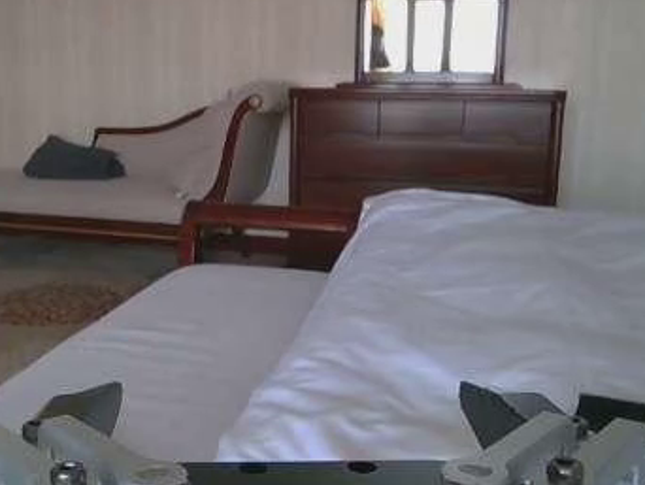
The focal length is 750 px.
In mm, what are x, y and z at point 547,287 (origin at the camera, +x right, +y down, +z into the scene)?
(297, 59, 1025)

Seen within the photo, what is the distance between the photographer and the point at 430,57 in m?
3.58

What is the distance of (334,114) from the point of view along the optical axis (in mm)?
3276

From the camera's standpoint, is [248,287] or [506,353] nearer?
[506,353]

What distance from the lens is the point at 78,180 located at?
363.4cm

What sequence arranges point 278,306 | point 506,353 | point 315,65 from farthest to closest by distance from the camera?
point 315,65
point 278,306
point 506,353

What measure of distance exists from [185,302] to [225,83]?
2468 millimetres

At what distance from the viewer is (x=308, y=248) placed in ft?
11.35

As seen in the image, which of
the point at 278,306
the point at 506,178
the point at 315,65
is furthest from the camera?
the point at 315,65

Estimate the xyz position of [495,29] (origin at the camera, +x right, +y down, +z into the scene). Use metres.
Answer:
(0.790, -0.990, 3.505)

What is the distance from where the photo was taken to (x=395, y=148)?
3262 millimetres

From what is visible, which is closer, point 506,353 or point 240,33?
point 506,353

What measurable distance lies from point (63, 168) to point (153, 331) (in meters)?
2.56

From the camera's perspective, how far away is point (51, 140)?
12.115 feet

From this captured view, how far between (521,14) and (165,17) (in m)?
1.75

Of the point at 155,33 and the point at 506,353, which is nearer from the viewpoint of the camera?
the point at 506,353

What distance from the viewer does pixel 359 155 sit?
329.5 centimetres

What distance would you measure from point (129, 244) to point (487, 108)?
1.85 meters

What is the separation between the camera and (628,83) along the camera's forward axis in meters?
3.48

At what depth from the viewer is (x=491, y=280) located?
1.07 meters

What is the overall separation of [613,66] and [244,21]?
69.04 inches

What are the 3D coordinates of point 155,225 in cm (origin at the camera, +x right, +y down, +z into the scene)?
(-74.1, -7.8, 323.7)

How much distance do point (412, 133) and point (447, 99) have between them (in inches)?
8.02
